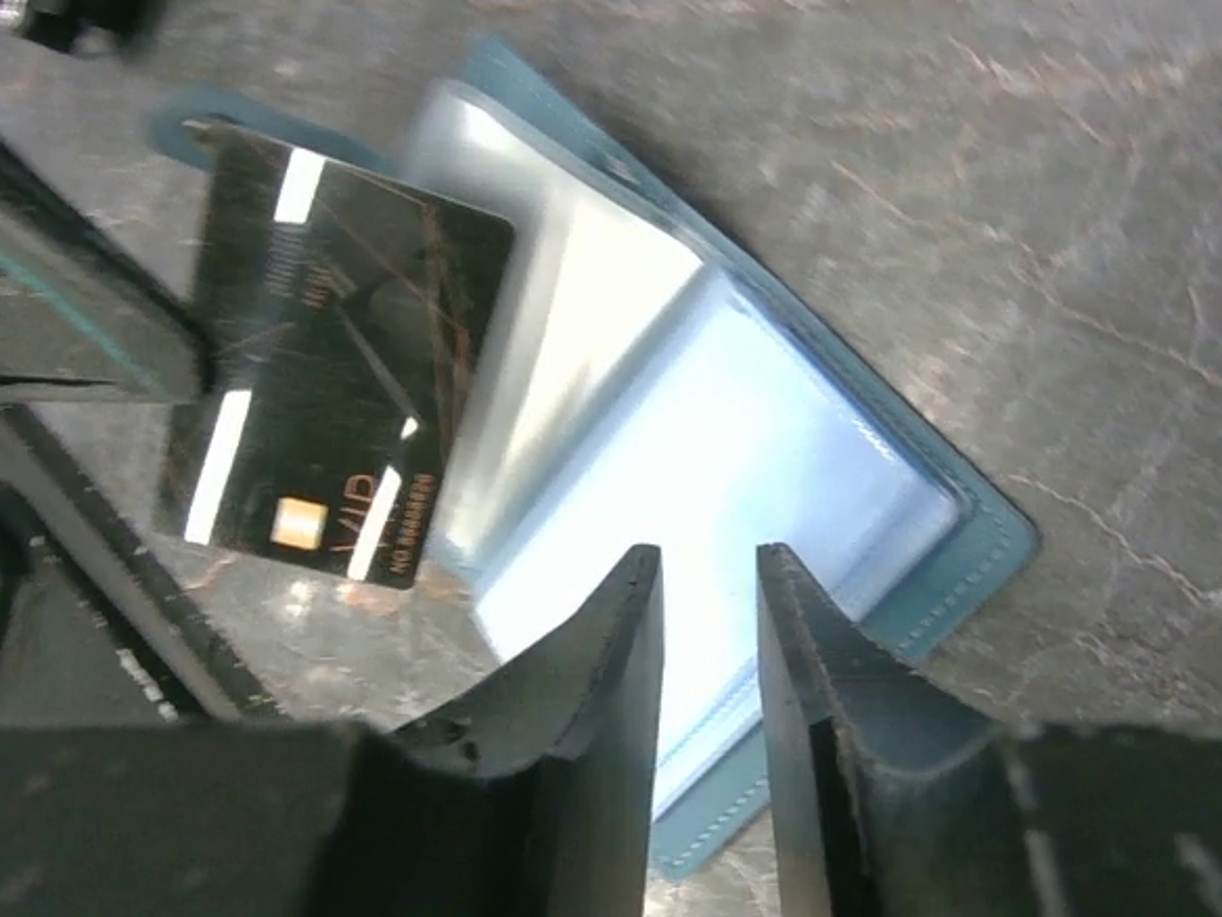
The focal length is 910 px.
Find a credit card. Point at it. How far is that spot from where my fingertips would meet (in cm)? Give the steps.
Where the fingertips would meet: pixel (710, 562), depth ≈ 14.9 cm
Credit card: pixel (348, 275), depth ≈ 16.9 cm
Forward = object depth - fingertip depth = 16.9 - 14.9 = 2.0 cm
Right of the fingertips ≈ -6.8 cm
Down from the fingertips ≈ -5.1 cm
Distance = sqrt(forward^2 + right^2 + down^2) = sqrt(2.0^2 + (-6.8)^2 + (-5.1)^2) = 8.7 cm
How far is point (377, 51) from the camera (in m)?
0.253
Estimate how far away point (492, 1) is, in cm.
23.2
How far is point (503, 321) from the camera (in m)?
0.191
